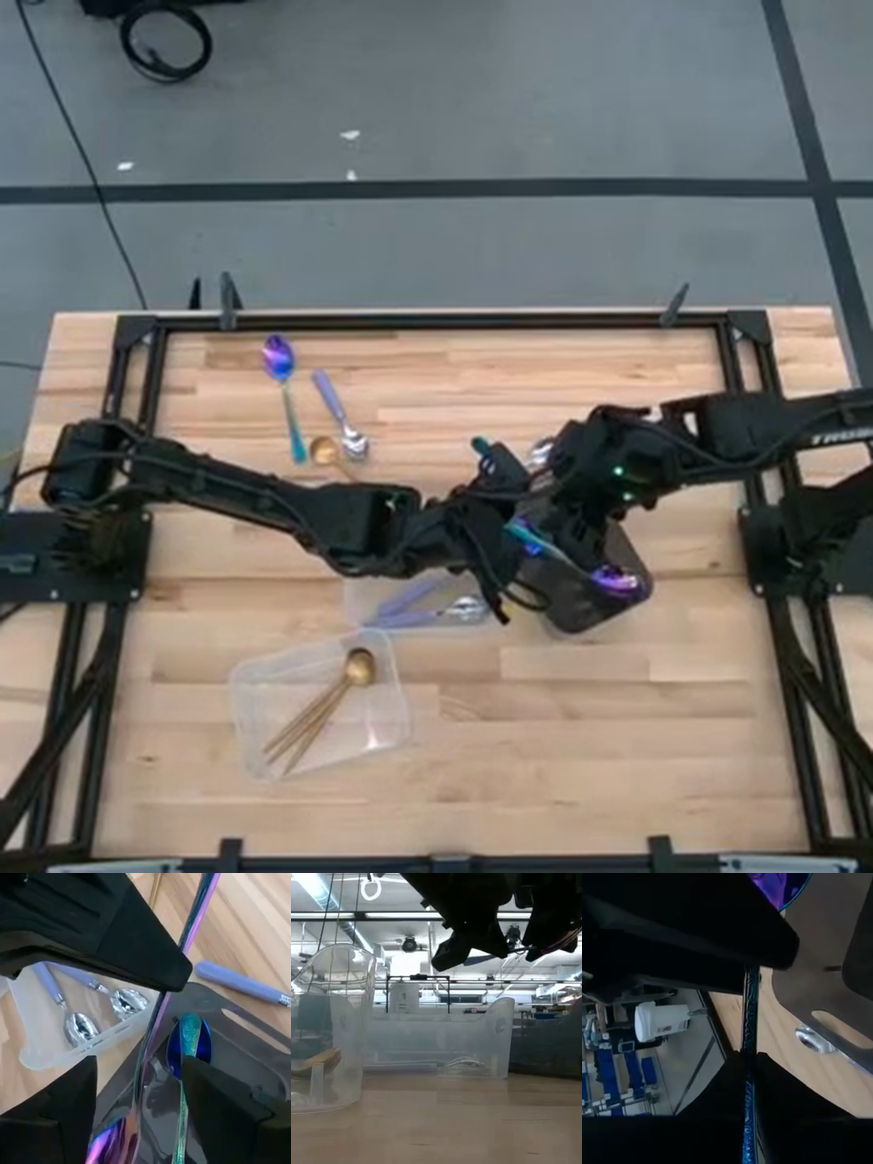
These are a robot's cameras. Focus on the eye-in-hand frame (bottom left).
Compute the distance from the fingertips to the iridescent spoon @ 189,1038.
Distance from the fingertips to the iridescent spoon @ 189,1038: 16cm.
